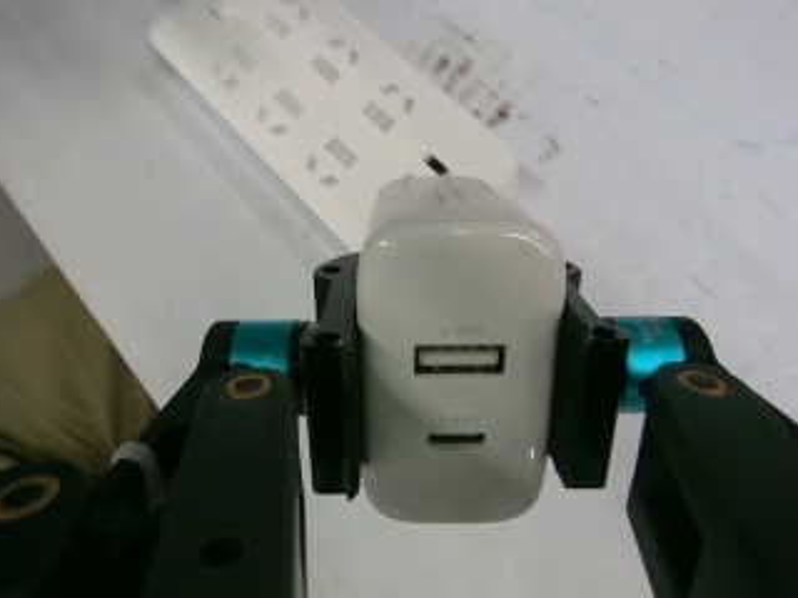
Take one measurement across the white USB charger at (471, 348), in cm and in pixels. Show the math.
Physical span ≈ 3.2 cm
Edge pixels: (362, 348), (554, 348)
Apparent span = 554 - 362 = 192 px
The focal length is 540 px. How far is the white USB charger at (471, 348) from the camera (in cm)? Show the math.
Depth = focal length · physical span / apparent span = 540 · 3.2 / 192 = 9.0 cm
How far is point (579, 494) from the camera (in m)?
0.237
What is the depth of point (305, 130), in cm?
27.2
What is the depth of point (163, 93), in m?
0.330
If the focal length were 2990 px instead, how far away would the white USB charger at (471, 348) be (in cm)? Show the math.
Depth = focal length · physical span / apparent span = 2990 · 3.2 / 192 = 49.8 cm
